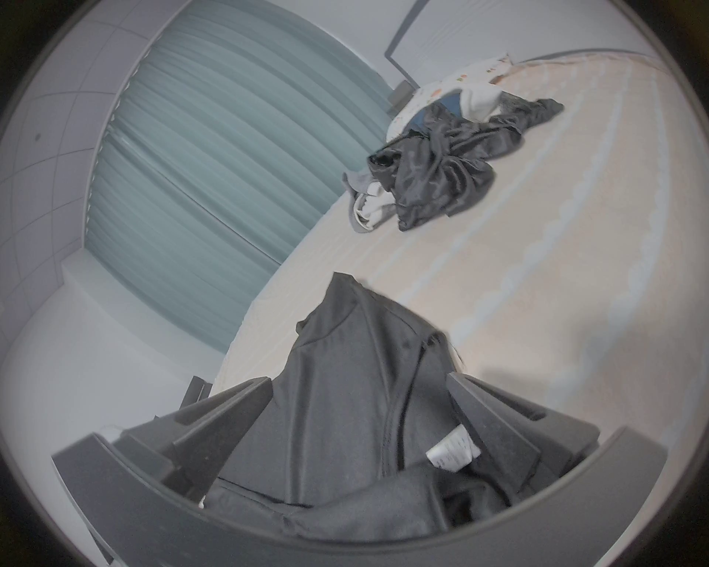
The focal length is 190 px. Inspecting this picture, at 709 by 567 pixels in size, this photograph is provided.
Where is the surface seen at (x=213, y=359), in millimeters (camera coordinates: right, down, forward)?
(-1808, 963, 2013)

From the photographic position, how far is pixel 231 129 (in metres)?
1.049

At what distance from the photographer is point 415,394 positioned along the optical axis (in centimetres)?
12.9

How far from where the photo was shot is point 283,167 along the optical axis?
50.94 inches

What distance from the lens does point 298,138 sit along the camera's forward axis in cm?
120.2

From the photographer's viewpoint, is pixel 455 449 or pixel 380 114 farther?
pixel 380 114

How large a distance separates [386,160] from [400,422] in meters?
0.361

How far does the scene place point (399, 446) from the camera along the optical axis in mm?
108

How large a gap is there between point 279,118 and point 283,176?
46.4 cm

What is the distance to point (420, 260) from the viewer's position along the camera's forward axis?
220 millimetres

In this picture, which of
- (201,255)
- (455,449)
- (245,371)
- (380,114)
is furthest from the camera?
(201,255)

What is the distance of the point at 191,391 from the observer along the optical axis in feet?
5.048

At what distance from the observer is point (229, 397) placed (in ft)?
0.206

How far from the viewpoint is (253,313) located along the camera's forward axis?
106.2cm

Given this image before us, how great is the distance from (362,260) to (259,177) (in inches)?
57.83

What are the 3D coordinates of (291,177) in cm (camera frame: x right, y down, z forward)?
(-49.4, -84.6, 134.1)

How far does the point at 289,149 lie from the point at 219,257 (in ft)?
3.726

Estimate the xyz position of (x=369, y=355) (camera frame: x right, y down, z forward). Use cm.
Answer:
(1.5, 7.1, 18.5)

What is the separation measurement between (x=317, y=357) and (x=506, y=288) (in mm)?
228

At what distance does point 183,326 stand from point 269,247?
1643 millimetres

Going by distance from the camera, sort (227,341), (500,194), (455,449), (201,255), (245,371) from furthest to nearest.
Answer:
(227,341)
(201,255)
(245,371)
(500,194)
(455,449)

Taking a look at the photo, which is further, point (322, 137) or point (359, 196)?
point (322, 137)

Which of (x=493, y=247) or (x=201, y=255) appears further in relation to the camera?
(x=201, y=255)
